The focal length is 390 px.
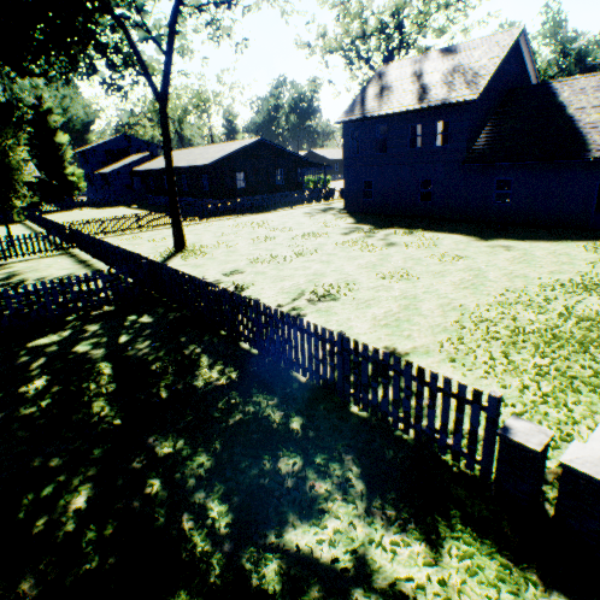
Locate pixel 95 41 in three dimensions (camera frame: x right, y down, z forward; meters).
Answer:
(-8.28, -10.48, 15.07)

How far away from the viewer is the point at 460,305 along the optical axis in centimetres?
1081

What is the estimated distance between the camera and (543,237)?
18.5 m

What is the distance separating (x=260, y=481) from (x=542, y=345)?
22.2ft

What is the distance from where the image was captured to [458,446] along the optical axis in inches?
206

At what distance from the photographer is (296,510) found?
4.80m

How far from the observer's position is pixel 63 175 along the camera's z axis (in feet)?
162

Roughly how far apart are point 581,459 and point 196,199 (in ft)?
136

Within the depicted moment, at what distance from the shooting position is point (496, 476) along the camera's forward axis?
4.74 metres

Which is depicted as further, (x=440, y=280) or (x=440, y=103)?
(x=440, y=103)

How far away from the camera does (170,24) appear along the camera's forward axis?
16404mm

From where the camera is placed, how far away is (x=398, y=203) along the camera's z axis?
28177 mm

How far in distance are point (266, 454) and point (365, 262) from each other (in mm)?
11470

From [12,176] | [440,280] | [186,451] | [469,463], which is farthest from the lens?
[12,176]

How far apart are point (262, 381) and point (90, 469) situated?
3.19 meters

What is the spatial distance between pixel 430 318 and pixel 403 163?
2003cm

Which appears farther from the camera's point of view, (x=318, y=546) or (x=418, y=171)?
(x=418, y=171)

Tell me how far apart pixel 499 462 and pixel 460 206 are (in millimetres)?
22994

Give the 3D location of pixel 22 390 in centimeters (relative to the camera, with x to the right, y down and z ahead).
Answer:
(-563, 184, 768)

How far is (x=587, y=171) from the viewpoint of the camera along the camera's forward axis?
19.5m

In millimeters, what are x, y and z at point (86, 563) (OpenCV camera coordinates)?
(-2347, 2880, 4234)

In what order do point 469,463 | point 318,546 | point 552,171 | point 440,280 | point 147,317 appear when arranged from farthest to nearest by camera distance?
1. point 552,171
2. point 440,280
3. point 147,317
4. point 469,463
5. point 318,546

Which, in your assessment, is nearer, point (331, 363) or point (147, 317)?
point (331, 363)
